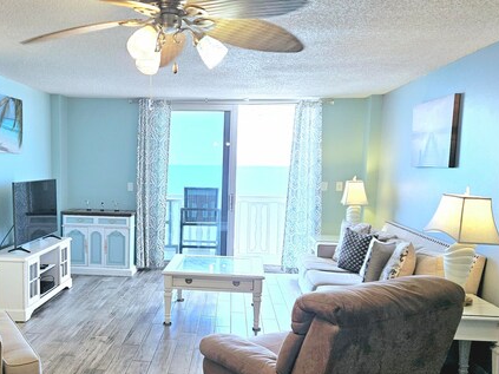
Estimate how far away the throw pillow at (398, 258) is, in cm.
345.2
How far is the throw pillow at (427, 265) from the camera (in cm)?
335.8
